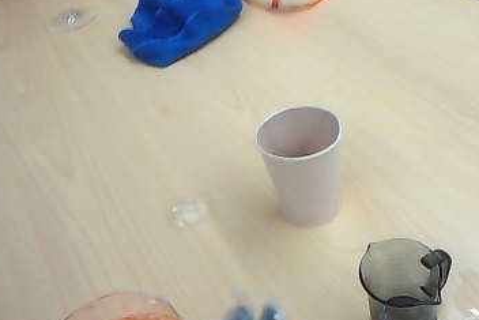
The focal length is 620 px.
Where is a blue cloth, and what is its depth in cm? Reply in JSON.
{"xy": [173, 23], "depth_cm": 87.6}
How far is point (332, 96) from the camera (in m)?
0.727
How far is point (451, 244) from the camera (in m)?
0.530
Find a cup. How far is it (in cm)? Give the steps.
Pixel: (300, 136)
Endpoints: (299, 106), (299, 225)
Apparent size = 225 − 106 = 119 px
Real size ≈ 10.7 cm
Distance from the camera = focal length × real size / apparent size = 620 × 10.7 / 119 = 55.7 cm
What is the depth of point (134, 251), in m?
0.567
